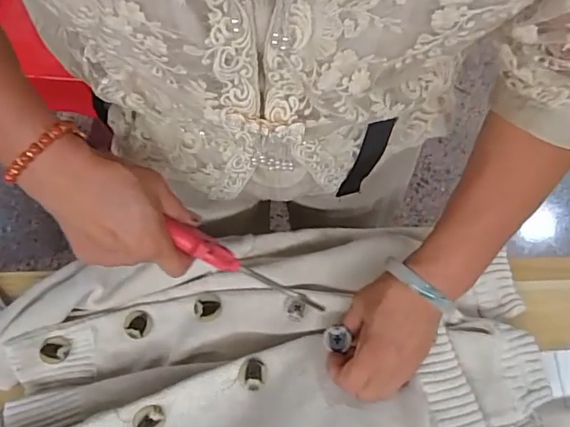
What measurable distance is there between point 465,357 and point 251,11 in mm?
363

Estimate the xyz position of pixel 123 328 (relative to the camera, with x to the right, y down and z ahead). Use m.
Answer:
(-0.157, 0.113, 0.492)

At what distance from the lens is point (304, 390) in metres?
0.445

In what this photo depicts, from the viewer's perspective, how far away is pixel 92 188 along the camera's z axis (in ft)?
1.156

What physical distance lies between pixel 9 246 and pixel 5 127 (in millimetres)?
1090

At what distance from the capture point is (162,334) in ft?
1.630

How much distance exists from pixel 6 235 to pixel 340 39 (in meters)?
1.270

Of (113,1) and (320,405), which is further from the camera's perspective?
(320,405)

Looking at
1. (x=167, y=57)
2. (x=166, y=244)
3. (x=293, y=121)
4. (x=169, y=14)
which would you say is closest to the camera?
(x=169, y=14)

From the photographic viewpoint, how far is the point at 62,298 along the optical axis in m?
0.483

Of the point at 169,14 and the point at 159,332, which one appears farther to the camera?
the point at 159,332

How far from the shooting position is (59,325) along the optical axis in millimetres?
478

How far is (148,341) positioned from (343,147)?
10.38 inches

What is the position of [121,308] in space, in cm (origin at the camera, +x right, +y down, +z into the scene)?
(-16.2, 9.4, 49.9)

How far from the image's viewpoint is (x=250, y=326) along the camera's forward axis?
49.2cm

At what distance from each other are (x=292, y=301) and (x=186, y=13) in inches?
12.34

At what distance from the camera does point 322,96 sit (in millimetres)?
301

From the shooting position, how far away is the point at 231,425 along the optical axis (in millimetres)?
417

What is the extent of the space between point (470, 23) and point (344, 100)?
79 mm

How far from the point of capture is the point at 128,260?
0.386 meters

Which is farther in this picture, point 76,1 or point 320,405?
point 320,405

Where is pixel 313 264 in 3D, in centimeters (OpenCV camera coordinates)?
(2.9, 5.2, 52.1)

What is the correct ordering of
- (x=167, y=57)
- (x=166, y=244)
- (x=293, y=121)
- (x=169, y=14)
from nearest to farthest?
(x=169, y=14) < (x=167, y=57) < (x=293, y=121) < (x=166, y=244)
